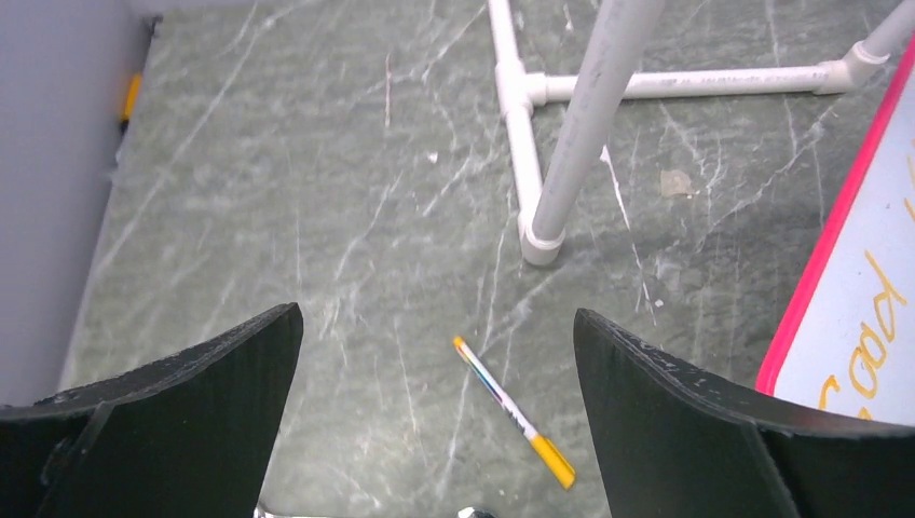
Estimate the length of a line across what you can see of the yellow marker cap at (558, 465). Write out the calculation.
Actual size ≈ 4.3 cm
Opposite edges: (536, 436), (572, 484)
Apparent size = √((572 − 536)² + (484 − 436)²) = 60 px
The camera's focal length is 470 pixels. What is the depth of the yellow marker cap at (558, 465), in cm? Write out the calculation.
Depth = focal length × actual size / apparent size = 470 × 4.3 / 60 = 33.7 cm
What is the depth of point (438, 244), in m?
0.44
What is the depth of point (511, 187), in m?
0.46
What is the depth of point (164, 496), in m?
0.08
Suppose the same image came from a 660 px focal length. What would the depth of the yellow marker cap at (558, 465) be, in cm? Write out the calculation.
Depth = focal length × actual size / apparent size = 660 × 4.3 / 60 = 47.3 cm
